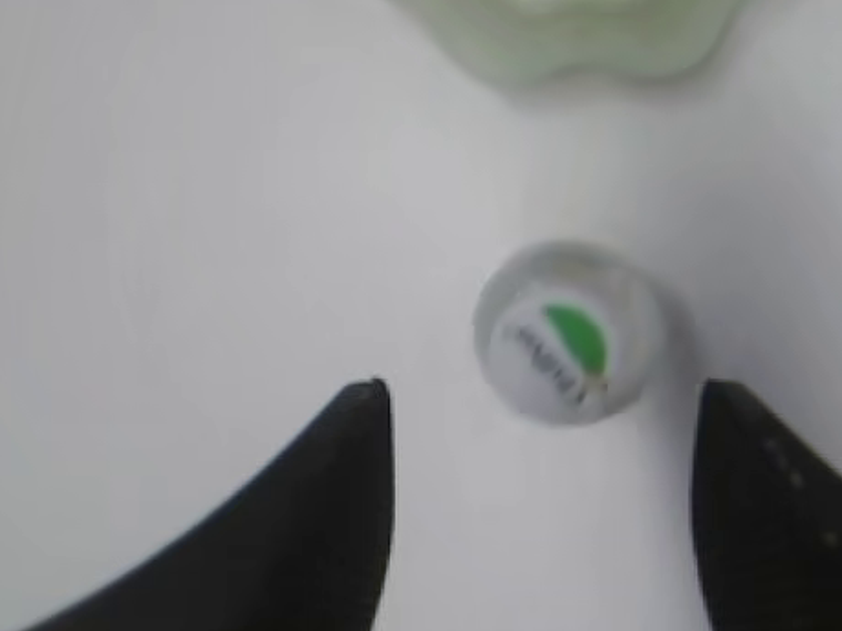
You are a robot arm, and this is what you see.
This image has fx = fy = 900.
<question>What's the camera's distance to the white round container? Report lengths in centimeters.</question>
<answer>20.6cm or so.</answer>
